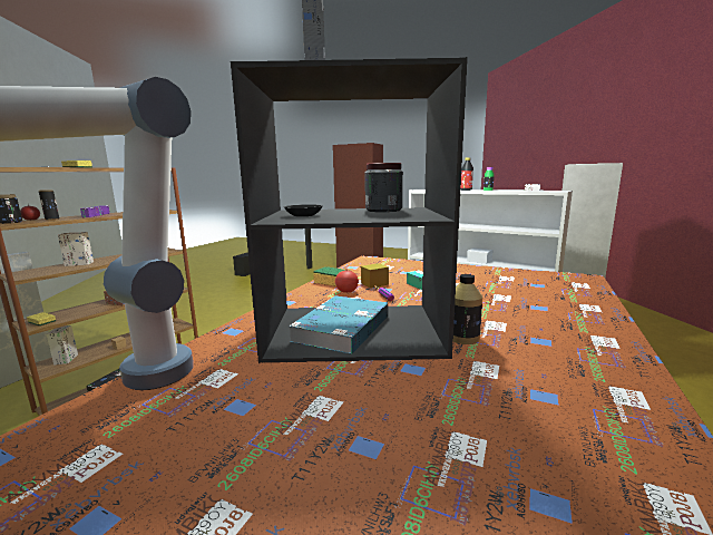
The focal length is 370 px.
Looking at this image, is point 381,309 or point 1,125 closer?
point 1,125

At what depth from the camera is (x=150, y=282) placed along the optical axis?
597 mm

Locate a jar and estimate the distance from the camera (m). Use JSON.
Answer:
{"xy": [383, 186], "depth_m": 0.799}

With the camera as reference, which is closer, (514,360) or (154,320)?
(154,320)

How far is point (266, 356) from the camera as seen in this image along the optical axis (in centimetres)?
72.0

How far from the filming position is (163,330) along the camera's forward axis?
2.098ft

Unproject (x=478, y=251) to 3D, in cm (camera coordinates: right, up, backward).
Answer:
(69.2, 9.2, -207.3)

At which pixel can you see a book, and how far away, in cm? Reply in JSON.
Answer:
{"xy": [339, 323], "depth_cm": 77.8}

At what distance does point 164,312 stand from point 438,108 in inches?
25.75

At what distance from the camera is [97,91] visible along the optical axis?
53.8 cm

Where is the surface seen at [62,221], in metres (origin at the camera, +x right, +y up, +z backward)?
(-1.311, 0.206, -1.633)

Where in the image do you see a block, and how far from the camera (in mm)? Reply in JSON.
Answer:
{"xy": [374, 275], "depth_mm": 1163}

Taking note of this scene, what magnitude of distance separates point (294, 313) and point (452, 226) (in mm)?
475

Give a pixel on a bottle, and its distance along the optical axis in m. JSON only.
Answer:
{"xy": [467, 311], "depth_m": 0.753}

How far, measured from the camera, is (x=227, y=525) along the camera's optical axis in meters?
0.381

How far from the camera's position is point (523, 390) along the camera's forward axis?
605 mm

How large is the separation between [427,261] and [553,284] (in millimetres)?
533

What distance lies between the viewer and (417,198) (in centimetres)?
226.3

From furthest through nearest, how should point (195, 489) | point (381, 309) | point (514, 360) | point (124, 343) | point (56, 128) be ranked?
point (124, 343) > point (381, 309) > point (514, 360) > point (56, 128) > point (195, 489)

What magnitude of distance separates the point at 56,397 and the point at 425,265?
214.5 centimetres

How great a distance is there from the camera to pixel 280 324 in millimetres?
870
